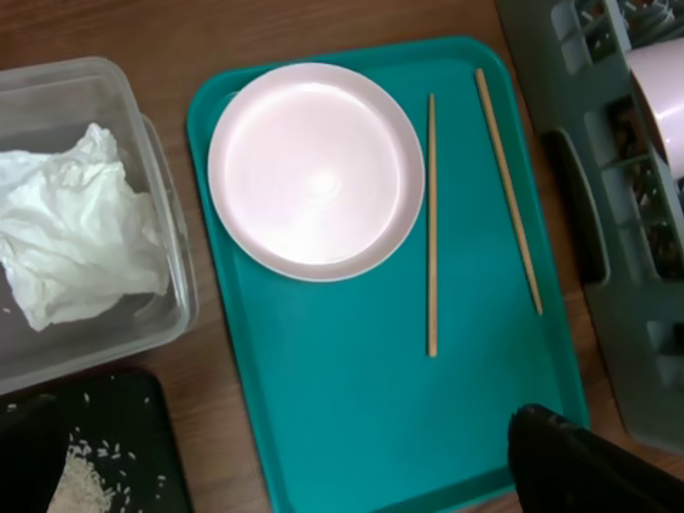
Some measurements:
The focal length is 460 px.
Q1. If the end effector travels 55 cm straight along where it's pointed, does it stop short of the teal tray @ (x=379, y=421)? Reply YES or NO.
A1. NO

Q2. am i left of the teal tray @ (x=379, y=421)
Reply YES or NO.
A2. YES

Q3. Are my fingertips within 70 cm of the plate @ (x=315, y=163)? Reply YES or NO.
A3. YES

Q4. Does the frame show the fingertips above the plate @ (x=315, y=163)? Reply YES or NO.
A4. NO

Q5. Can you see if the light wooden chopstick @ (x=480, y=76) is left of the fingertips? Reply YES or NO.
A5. NO

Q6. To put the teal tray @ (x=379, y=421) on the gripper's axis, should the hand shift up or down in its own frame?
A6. down

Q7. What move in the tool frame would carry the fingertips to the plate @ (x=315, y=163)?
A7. 2.2 cm right, then 3.3 cm down, then 33.3 cm forward

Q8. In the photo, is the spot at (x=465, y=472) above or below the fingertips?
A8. below

